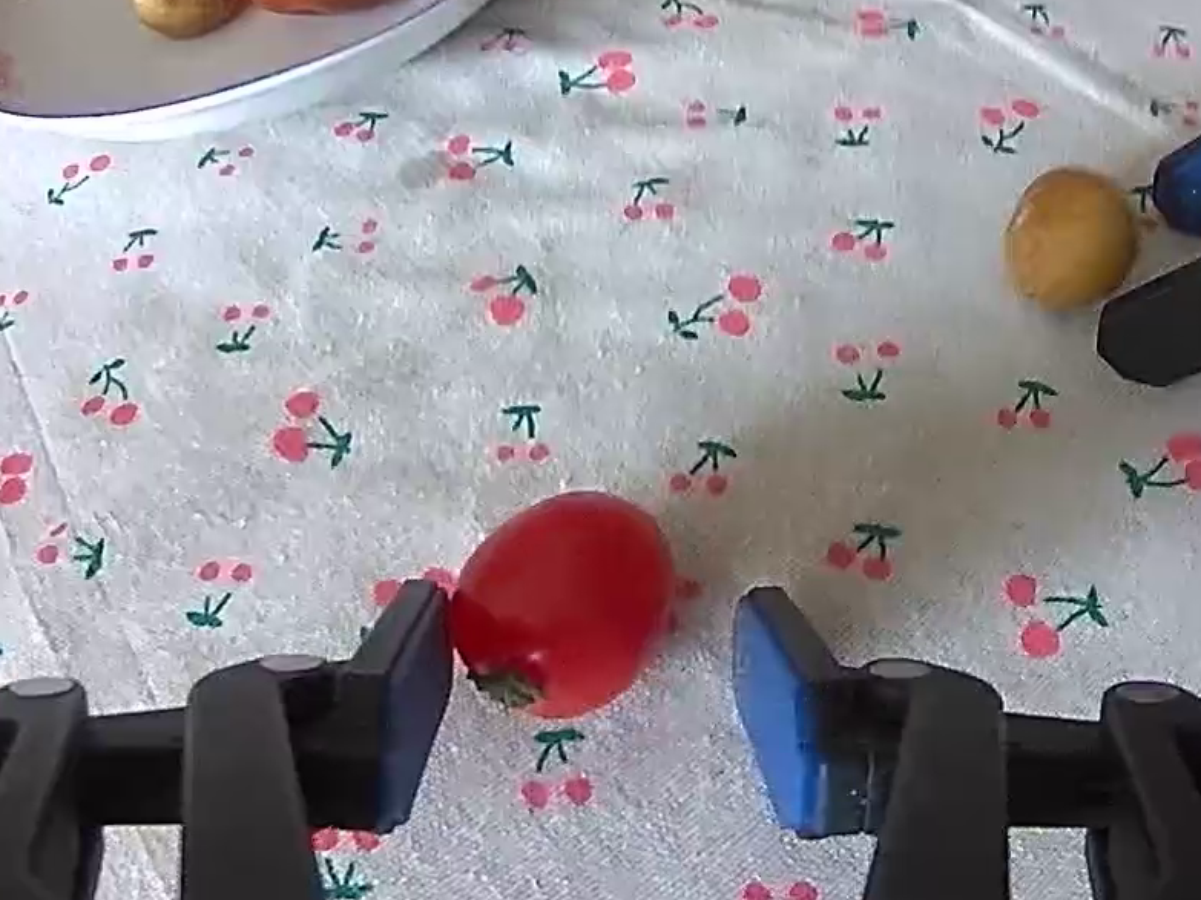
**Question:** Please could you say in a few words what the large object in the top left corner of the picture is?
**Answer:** A white plate with a dark rim

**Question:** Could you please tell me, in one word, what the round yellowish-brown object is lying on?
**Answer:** Tablecloth

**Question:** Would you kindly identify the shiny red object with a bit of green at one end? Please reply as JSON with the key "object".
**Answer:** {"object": "tomato"}

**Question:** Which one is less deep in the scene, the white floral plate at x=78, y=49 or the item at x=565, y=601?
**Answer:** The item at x=565, y=601

